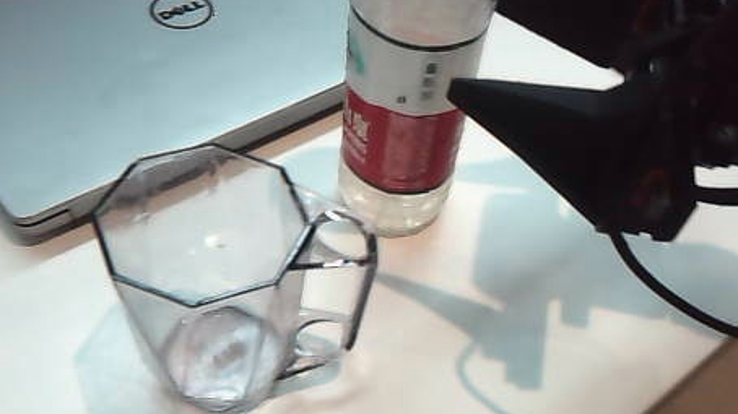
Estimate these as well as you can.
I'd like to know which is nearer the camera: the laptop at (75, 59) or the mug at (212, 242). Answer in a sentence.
Looking at the laptop at (75, 59) and the mug at (212, 242), the camera sits closer to the mug.
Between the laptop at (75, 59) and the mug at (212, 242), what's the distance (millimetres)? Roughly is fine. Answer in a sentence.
Going straight from the laptop at (75, 59) to the mug at (212, 242) covers 201 millimetres.
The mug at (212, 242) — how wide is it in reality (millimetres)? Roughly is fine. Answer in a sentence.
A grasp on the mug at (212, 242) requires a jaw opening of about 93 millimetres.
